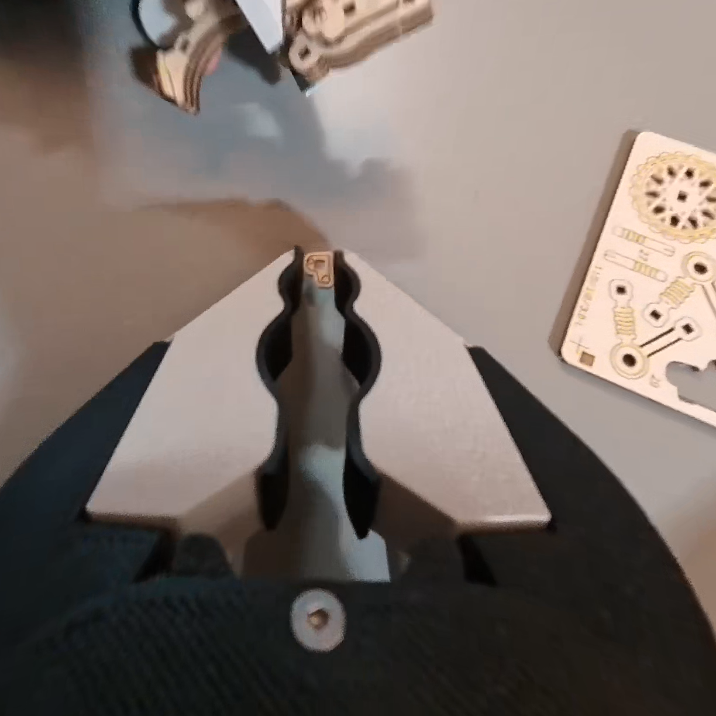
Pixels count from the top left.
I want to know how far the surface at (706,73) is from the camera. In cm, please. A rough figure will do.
17 cm
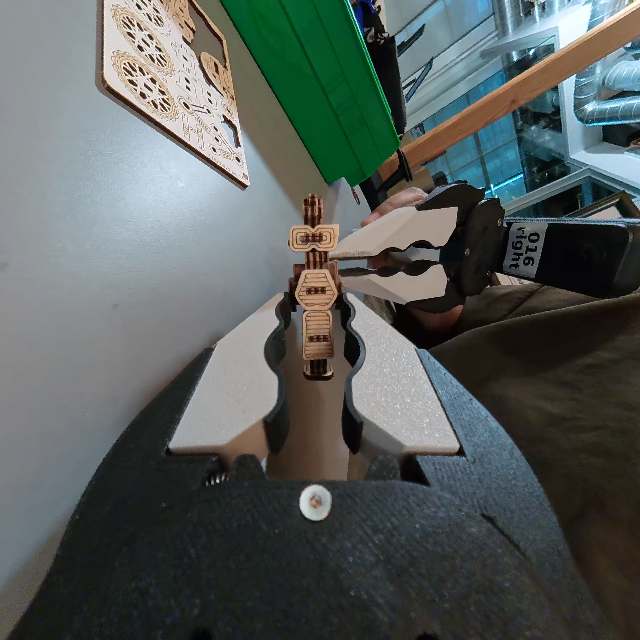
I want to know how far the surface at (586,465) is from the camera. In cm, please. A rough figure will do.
20 cm
